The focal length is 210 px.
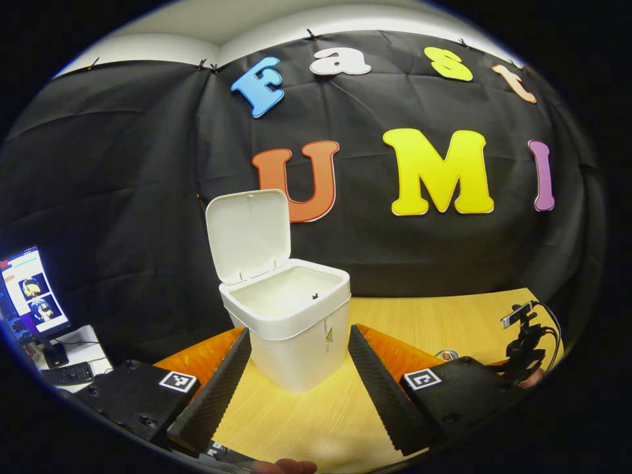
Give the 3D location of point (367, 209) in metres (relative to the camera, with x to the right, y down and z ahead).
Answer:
(0.154, -0.094, 0.606)

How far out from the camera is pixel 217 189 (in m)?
0.731

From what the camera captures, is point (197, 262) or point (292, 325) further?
point (197, 262)

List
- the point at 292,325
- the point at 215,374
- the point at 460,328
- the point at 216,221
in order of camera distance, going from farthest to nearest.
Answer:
the point at 460,328, the point at 216,221, the point at 292,325, the point at 215,374

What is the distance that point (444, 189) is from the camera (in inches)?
19.90

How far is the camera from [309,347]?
0.985ft

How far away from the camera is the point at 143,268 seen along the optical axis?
1.917 feet

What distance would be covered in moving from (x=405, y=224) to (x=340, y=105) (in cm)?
47.6

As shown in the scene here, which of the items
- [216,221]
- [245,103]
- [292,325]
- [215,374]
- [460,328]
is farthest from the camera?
[245,103]

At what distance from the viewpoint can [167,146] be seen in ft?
1.962

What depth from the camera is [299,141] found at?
629mm

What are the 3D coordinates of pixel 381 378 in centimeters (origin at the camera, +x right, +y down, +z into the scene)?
(3.3, 7.6, 7.5)

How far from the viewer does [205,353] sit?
92mm

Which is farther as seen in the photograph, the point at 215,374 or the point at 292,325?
the point at 292,325

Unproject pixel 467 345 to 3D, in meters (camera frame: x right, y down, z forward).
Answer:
(0.397, 0.310, 0.366)

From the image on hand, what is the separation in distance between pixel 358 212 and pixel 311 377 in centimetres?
51.1

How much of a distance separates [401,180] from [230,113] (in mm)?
715

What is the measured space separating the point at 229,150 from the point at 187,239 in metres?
0.433

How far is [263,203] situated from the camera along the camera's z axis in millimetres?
405

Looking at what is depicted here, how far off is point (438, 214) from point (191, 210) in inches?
34.40

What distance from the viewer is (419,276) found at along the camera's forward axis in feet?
2.046

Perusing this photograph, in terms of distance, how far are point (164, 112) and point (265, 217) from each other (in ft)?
2.446

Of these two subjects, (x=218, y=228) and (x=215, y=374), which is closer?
(x=215, y=374)
